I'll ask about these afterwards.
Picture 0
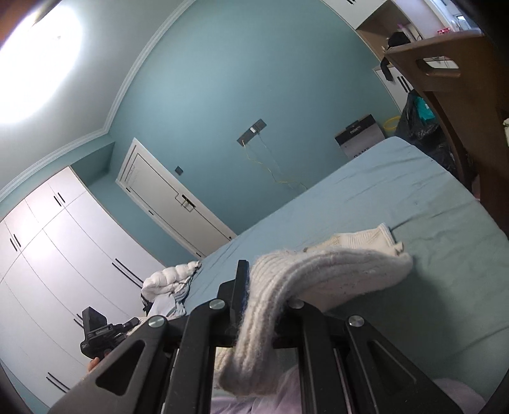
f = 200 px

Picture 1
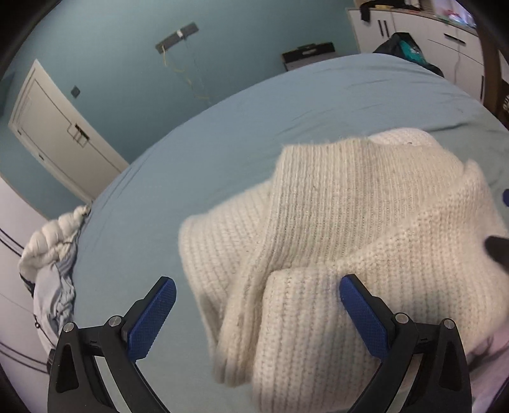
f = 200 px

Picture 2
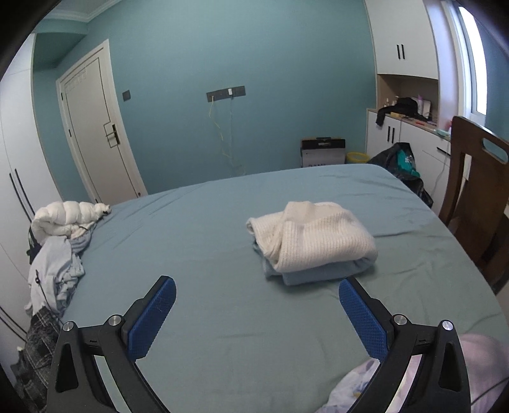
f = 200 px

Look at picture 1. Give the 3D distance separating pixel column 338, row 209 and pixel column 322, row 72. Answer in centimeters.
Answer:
approximately 57 cm
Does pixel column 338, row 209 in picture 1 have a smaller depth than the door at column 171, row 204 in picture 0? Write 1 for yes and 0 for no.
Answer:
1
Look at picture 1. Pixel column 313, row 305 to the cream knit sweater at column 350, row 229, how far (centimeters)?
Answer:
approximately 7 cm
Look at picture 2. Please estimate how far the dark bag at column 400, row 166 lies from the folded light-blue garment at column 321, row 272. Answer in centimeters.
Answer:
approximately 122 cm
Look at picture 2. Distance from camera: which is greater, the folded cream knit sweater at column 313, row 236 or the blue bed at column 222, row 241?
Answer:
the blue bed
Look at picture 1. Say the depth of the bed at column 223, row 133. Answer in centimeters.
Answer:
approximately 42 cm
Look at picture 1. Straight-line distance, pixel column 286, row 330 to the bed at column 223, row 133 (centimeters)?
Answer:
approximately 42 cm
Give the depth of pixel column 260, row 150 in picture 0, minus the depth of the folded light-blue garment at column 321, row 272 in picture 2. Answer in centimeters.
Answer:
129 cm
